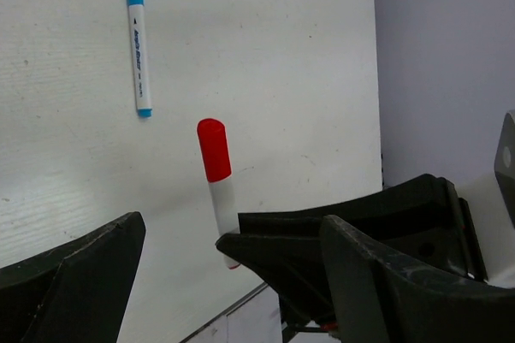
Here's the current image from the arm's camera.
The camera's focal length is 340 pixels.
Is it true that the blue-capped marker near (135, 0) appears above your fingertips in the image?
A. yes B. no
A
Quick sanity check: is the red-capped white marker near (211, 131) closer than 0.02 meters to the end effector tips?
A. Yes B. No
B
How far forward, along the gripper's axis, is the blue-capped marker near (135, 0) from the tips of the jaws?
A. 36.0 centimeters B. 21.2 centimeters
B
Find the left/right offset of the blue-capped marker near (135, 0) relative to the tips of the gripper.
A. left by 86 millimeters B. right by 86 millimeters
A
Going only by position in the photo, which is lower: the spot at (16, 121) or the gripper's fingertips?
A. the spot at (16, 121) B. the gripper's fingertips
B
